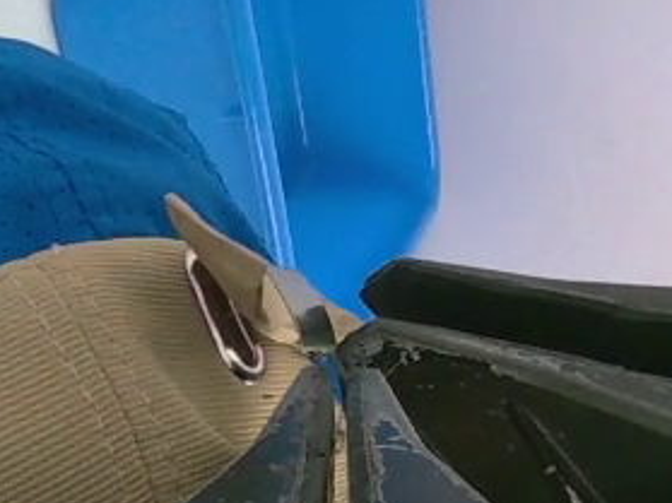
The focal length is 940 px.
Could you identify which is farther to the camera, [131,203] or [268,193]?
[268,193]

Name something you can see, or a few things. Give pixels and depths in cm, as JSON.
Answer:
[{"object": "buckle", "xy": [225, 323], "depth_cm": 14.7}]

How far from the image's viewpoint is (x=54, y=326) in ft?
0.41

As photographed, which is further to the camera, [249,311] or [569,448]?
[569,448]

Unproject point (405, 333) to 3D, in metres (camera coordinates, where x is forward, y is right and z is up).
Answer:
(0.186, 0.014, -0.016)

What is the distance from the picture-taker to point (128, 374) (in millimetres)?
124

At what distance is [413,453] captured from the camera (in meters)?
0.10

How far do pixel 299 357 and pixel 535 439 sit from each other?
57 mm

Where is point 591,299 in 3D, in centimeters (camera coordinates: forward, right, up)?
(20.7, 5.7, -1.1)

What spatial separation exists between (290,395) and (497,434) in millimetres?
76

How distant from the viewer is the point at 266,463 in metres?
0.10

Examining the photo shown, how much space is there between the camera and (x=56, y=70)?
0.17 metres

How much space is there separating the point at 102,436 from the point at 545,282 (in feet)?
0.41

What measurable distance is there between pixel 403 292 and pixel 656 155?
664mm

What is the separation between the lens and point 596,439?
0.18m

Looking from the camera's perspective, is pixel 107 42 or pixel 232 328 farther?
pixel 107 42

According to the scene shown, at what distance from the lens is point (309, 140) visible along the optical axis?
0.86 metres

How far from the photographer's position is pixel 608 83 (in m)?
0.83
